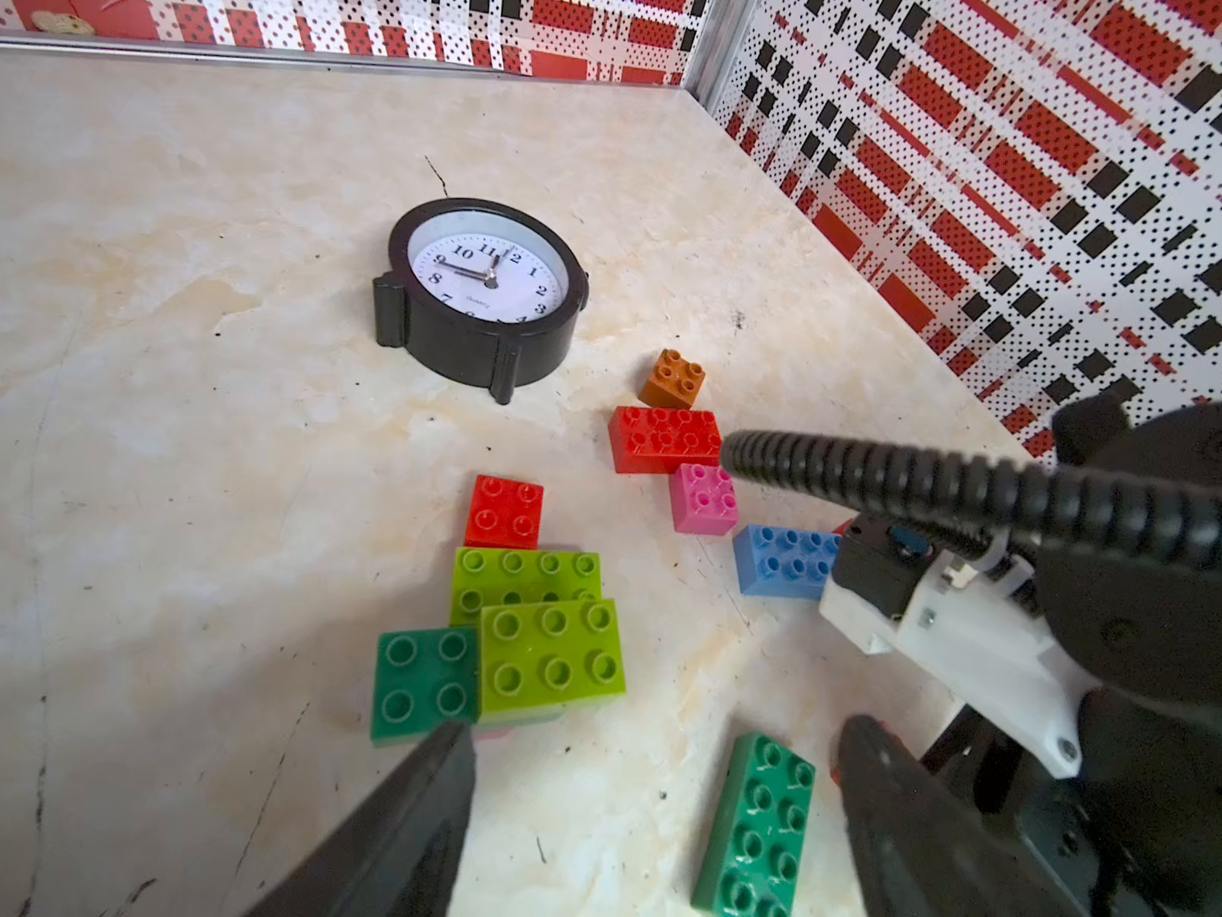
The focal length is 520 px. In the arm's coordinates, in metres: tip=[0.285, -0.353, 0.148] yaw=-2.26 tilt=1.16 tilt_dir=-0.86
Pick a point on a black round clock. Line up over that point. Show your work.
Black round clock: at (480, 294)
Spot straight below the gripper: (526, 814)
Error right in the picture ~ -0.065 m
Error up in the picture ~ 0.225 m
Picture right, in the arm's axes = (cos(yaw), sin(yaw)) = (cos(-2.26), sin(-2.26)) = (-0.636, -0.772)
Picture up, in the arm's axes = (-sin(yaw), cos(yaw)) = (0.772, -0.636)
Move = error right * picture right + error up * picture up = -0.065 * (-0.636, -0.772) + 0.225 * (0.772, -0.636) = (0.215, -0.093) m
Target = tip + move = (0.285, -0.353) + (0.215, -0.093) = (0.500, -0.446) m
Distance to move = sqrt(0.215**2 + (-0.093)**2) = 0.234 m
Lined up before the move (within 0.02 m)? 0.234 >= 0.02, so no
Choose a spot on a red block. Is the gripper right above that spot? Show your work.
Red block: at (505, 507)
Spot straight below the gripper: (526, 814)
Error right in the picture ~ -0.030 m
Error up in the picture ~ 0.109 m
Picture right, in the arm's axes = (cos(yaw), sin(yaw)) = (cos(-2.26), sin(-2.26)) = (-0.636, -0.772)
Picture up, in the arm's axes = (-sin(yaw), cos(yaw)) = (0.772, -0.636)
Move = error right * picture right + error up * picture up = -0.030 * (-0.636, -0.772) + 0.109 * (0.772, -0.636) = (0.103, -0.046) m
Target = tip + move = (0.285, -0.353) + (0.103, -0.046) = (0.388, -0.399) m
Distance to move = sqrt(0.103**2 + (-0.046)**2) = 0.113 m
Lined up (within 0.02 m)? 0.113 >= 0.02, so no
